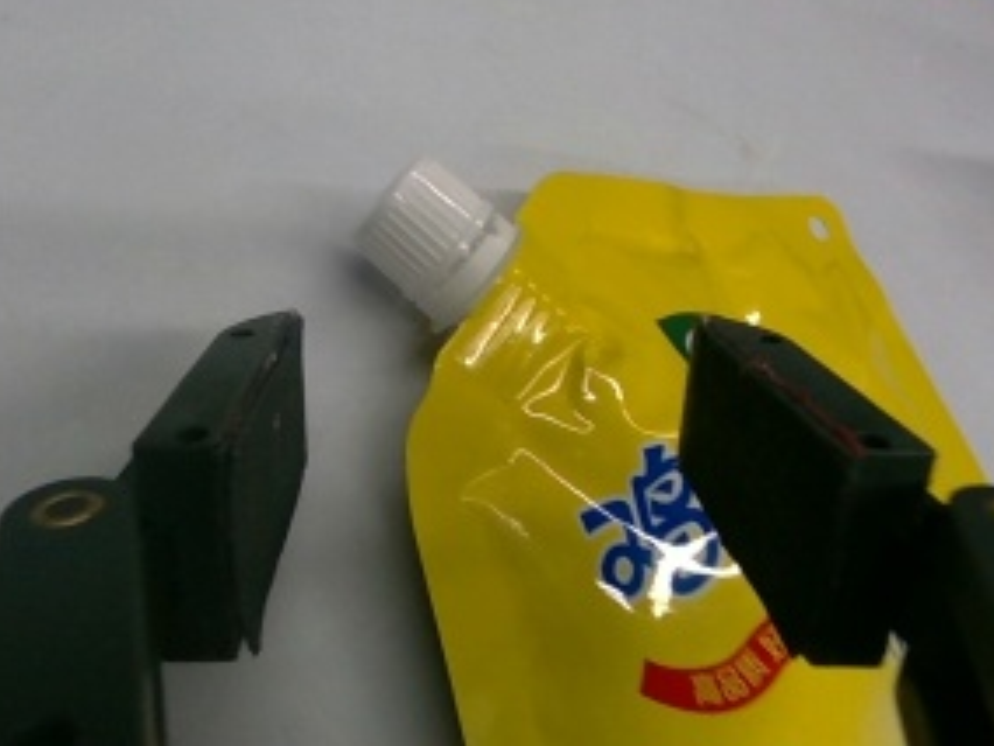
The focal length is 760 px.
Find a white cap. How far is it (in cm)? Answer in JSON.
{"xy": [442, 232], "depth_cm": 12.1}
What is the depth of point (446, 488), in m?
0.108
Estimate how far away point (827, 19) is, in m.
0.295
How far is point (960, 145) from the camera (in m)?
0.297
